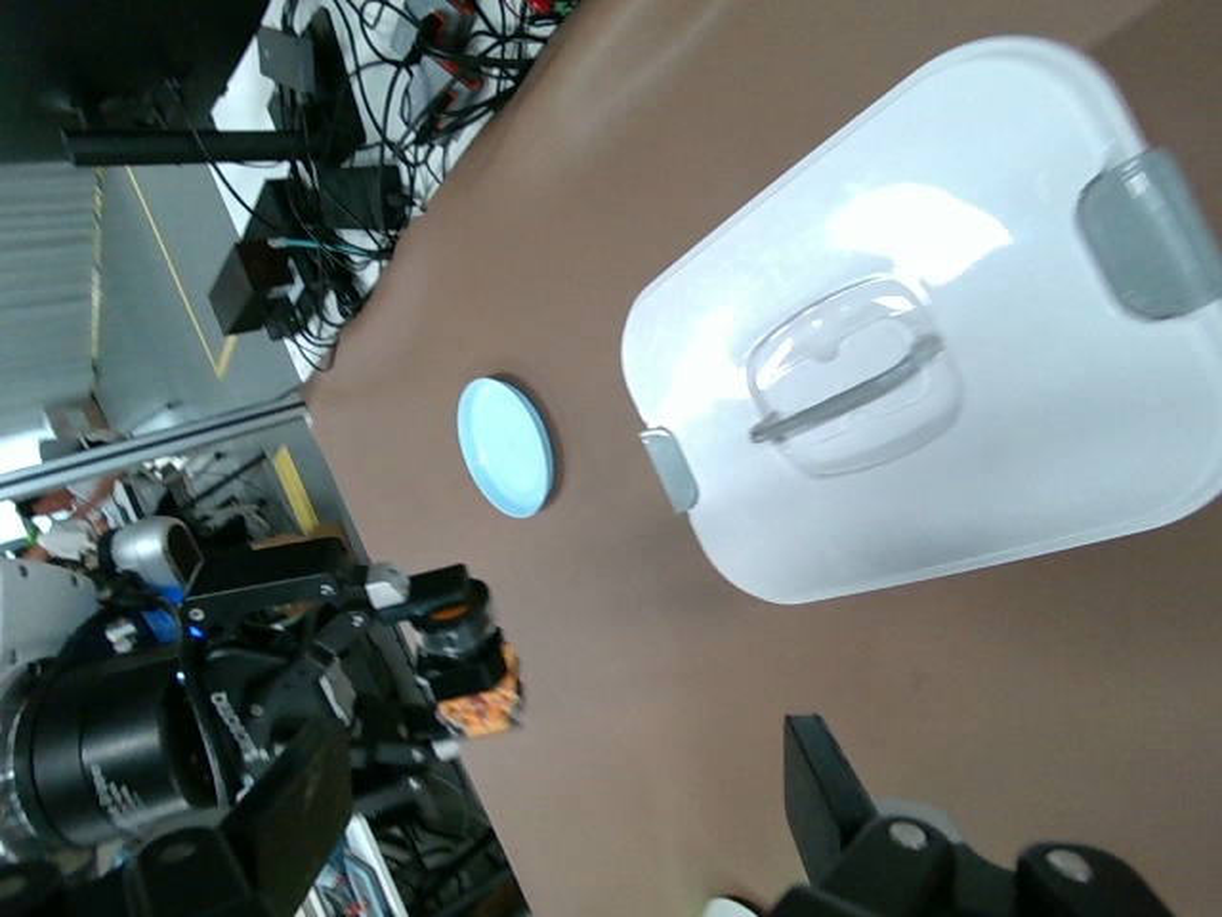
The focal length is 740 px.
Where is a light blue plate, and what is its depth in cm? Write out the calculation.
Pixel: (503, 434)
Opposite edges: (473, 381), (537, 509)
Size in pixels = sqrt((537 - 473)^2 + (509 - 381)^2) = 143 px
Real size ≈ 18.4 cm
Depth = focal length * real size / size in pixels = 740 * 18.4 / 143 = 95.2 cm
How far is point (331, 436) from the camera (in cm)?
138.0
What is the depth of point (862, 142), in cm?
36.8
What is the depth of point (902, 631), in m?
0.62
